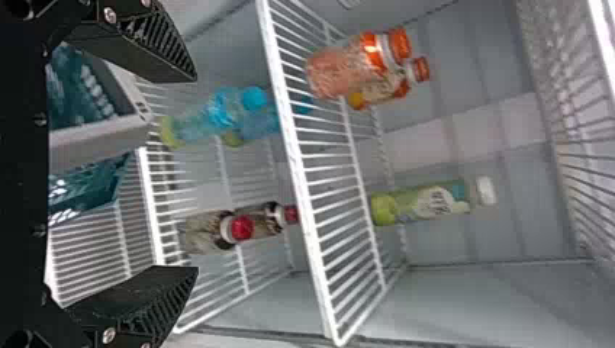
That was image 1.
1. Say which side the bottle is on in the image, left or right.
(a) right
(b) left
a
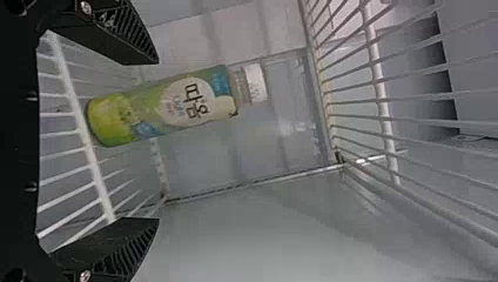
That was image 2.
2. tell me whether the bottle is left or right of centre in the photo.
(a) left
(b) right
a
